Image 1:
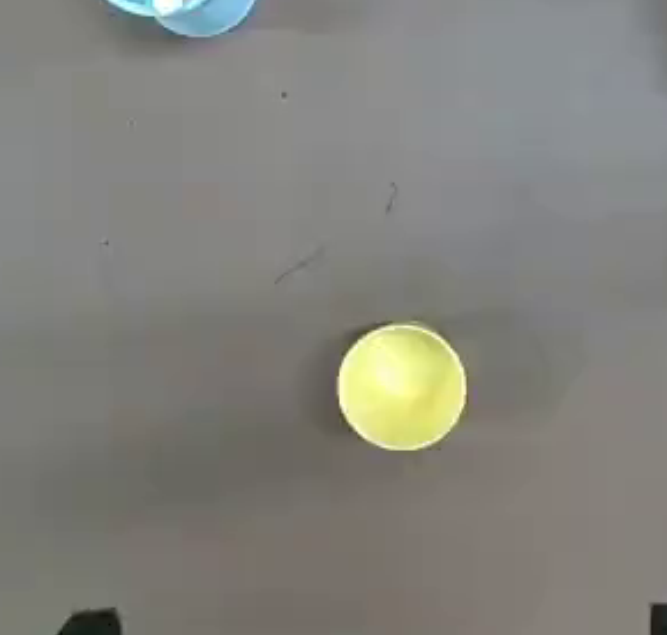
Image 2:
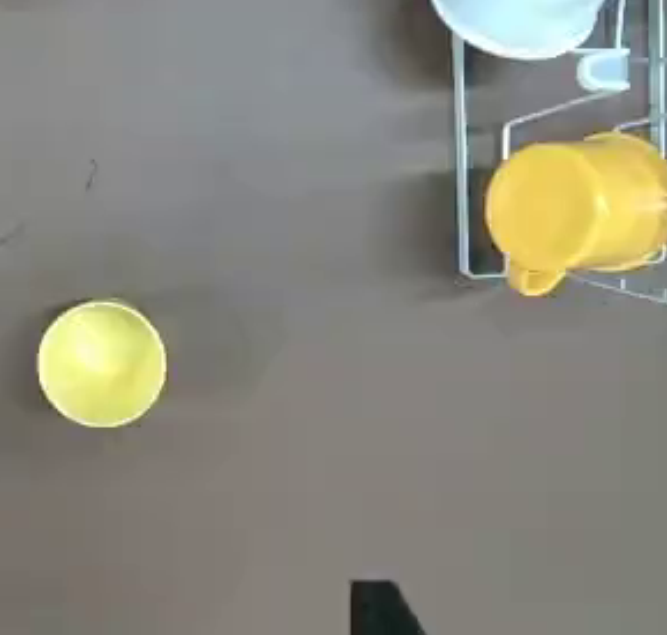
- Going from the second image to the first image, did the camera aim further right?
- no
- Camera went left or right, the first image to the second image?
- right
